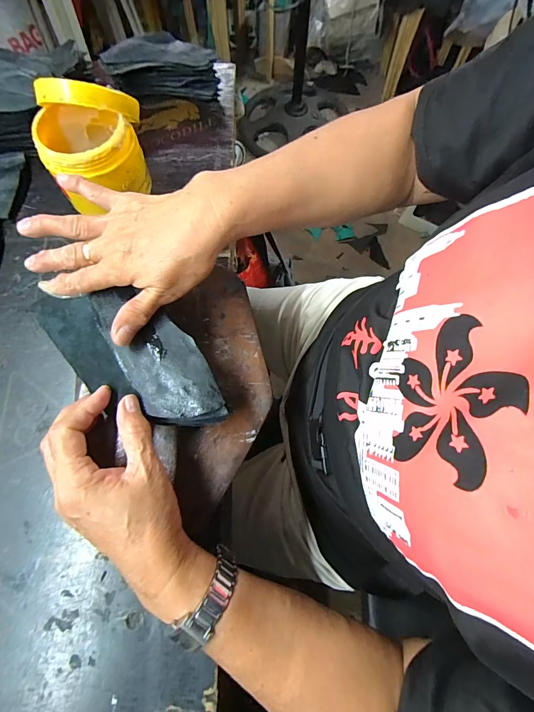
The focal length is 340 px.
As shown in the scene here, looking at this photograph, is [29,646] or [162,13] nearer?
[29,646]

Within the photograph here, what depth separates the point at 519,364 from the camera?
6.29 inches

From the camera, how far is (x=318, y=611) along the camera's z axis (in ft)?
0.83

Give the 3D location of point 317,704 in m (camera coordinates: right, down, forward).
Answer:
(0.032, 0.220, 0.214)

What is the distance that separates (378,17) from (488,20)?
422 mm

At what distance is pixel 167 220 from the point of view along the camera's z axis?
0.25 m

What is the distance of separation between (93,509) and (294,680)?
0.559 ft

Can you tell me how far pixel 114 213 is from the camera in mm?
273

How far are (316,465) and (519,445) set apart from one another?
0.20 meters

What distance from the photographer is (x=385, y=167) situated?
0.28 m

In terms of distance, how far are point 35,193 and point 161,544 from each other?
16.73 inches

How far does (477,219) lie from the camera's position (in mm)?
190

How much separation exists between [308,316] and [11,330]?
361 mm

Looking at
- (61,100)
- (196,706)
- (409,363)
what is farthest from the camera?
(61,100)

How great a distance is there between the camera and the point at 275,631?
228 mm

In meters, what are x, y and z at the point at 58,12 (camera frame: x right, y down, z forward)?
(-0.662, -1.091, 1.075)

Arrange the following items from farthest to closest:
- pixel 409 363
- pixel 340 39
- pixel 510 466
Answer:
pixel 340 39 > pixel 409 363 > pixel 510 466

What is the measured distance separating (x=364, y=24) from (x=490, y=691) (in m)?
1.91

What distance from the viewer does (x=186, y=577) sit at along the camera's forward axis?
0.22 m

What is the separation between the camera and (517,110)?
0.20m

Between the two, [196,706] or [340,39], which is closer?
[196,706]

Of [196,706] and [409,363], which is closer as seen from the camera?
[409,363]

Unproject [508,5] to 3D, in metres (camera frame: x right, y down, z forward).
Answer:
(0.762, -1.106, 1.068)
